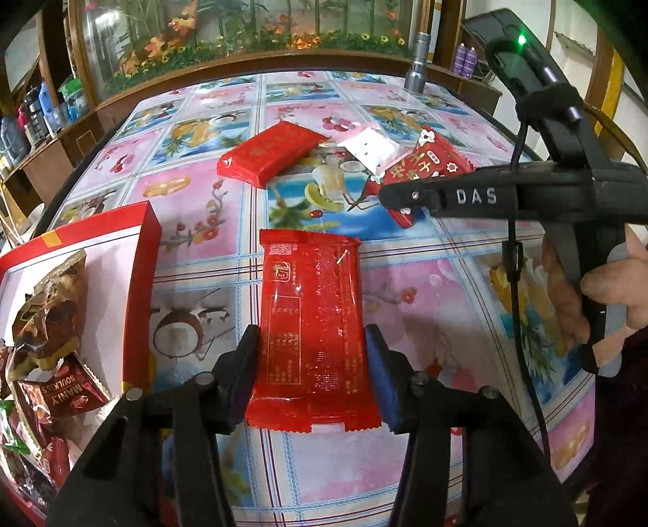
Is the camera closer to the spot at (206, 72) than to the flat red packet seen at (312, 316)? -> no
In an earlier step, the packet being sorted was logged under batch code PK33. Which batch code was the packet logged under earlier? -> PK33
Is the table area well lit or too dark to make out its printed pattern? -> It is well lit, and the printed pattern is easy to see.
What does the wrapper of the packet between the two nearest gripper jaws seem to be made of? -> Shiny plastic film
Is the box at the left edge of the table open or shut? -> Open
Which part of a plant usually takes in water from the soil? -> The roots
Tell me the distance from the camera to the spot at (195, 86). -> approx. 39.8 cm
